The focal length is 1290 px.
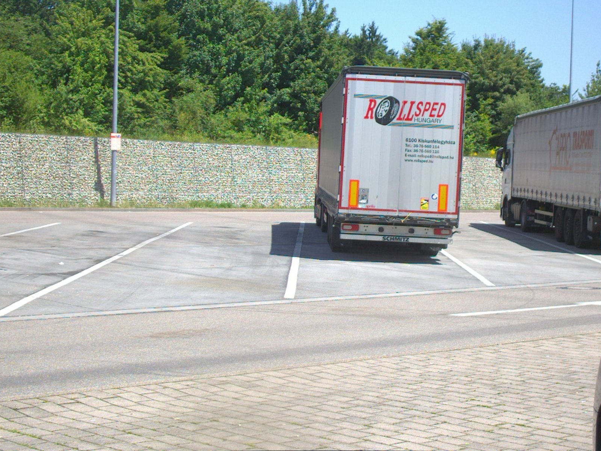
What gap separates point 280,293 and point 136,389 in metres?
10.7

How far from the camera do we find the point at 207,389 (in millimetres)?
8973

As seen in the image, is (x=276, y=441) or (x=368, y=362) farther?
(x=368, y=362)

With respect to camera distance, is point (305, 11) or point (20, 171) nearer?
point (20, 171)

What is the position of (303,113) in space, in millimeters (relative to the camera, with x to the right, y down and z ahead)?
(136, -5158, 59662)

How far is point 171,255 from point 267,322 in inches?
423

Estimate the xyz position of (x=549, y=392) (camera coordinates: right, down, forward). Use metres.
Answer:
(1.82, 1.21, 9.37)

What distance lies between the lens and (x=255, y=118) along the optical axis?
185 ft

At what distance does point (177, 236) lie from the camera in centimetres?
3226

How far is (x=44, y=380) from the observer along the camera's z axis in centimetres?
1017

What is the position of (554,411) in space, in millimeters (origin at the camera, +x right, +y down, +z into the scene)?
(1720, 1246, 8676)

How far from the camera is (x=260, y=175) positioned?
53900 millimetres

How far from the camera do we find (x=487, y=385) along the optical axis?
958cm

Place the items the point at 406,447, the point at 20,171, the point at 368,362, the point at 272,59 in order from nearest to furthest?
the point at 406,447 < the point at 368,362 < the point at 20,171 < the point at 272,59

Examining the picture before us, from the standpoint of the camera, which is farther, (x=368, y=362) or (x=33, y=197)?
(x=33, y=197)

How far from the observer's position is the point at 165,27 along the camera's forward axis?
55224mm

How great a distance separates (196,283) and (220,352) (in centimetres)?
863

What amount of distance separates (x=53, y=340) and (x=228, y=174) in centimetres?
3951

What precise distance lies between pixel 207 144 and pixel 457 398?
43.5m

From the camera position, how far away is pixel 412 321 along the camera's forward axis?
15629mm

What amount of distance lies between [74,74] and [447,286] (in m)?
32.7

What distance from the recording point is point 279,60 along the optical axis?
58484mm

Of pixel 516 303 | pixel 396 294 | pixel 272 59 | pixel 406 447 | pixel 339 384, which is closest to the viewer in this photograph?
pixel 406 447
